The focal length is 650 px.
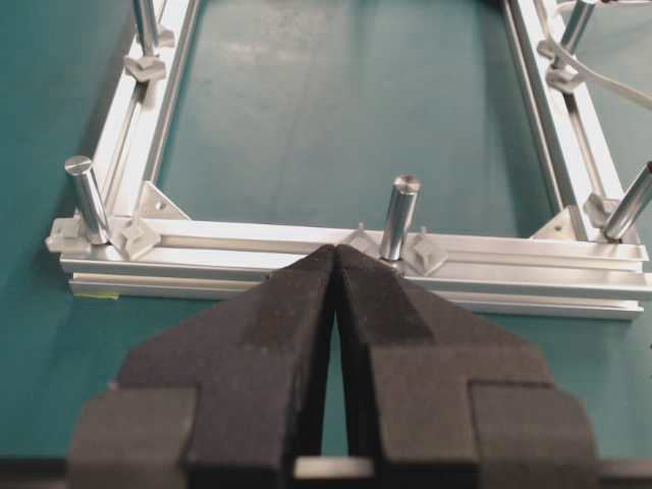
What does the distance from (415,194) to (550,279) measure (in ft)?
0.31

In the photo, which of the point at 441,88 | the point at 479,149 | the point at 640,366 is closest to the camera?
the point at 640,366

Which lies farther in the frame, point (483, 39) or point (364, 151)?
point (483, 39)

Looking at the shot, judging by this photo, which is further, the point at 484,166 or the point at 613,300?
the point at 484,166

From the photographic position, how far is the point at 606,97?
1.533ft

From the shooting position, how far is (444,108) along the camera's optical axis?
0.45m

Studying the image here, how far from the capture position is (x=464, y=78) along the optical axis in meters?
0.47

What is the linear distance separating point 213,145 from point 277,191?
2.19 inches

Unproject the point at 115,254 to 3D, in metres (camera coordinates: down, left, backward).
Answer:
(0.007, 0.099, -0.321)

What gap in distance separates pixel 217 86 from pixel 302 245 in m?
0.17

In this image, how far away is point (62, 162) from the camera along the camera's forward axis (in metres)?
0.40

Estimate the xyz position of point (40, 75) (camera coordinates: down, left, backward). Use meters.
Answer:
(-0.113, 0.188, -0.443)

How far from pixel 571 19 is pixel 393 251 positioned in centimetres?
20.2

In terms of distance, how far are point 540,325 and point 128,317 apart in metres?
0.21

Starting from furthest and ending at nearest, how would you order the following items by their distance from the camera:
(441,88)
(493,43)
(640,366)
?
1. (493,43)
2. (441,88)
3. (640,366)

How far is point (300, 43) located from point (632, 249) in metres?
0.27

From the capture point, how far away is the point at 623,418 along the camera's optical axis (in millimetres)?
314

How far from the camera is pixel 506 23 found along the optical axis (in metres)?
0.51

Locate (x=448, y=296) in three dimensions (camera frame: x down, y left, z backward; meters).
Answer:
(0.029, -0.070, -0.338)

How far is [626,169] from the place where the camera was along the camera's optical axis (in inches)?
16.61

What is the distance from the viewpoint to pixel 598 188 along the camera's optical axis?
376 mm

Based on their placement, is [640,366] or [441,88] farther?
[441,88]

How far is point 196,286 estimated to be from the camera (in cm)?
33.2
